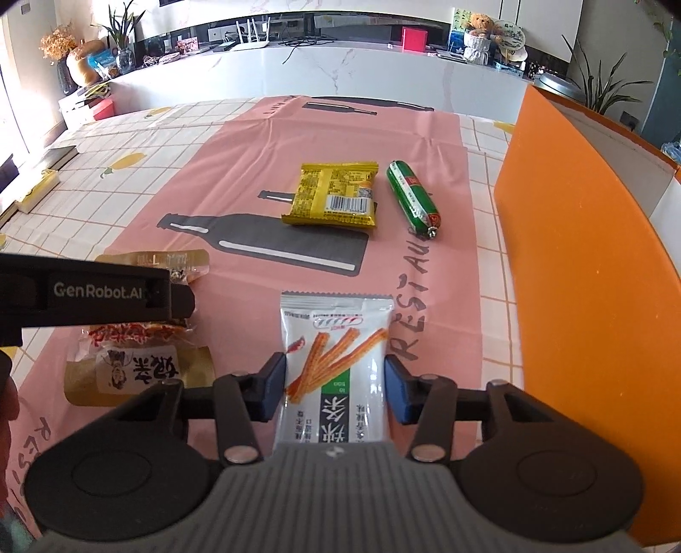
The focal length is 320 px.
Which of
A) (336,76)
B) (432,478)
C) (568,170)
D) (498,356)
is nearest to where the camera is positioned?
(432,478)

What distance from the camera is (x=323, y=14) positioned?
1.269 meters

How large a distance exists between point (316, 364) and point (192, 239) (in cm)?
15.3

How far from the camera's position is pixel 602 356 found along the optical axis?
0.305 feet

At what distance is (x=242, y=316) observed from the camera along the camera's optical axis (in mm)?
184

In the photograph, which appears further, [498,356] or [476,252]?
[476,252]

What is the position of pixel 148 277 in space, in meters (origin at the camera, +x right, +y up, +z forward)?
(-0.064, 0.003, 0.094)

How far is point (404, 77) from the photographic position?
1287 mm

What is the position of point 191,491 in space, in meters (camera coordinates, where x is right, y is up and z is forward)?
(-0.026, -0.036, 0.044)

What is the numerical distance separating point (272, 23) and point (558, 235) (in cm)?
188.6

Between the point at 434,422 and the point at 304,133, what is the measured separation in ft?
1.094

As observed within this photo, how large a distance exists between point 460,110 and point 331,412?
1.685 m

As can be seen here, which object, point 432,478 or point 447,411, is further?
point 447,411

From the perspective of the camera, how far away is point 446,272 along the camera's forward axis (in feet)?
0.683

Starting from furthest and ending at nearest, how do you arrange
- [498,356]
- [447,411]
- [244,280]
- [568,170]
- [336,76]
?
[336,76], [244,280], [498,356], [568,170], [447,411]

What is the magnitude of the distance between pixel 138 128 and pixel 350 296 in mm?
470

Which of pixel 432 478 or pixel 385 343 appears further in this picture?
pixel 385 343

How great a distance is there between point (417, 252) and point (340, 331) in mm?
103

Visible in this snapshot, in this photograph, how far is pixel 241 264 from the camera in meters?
0.210

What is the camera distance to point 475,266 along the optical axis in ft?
0.698

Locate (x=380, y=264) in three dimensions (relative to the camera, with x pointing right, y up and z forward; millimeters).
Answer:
(29, 15, 212)

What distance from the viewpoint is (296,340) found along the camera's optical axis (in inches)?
5.62

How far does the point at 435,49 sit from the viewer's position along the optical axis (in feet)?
4.265
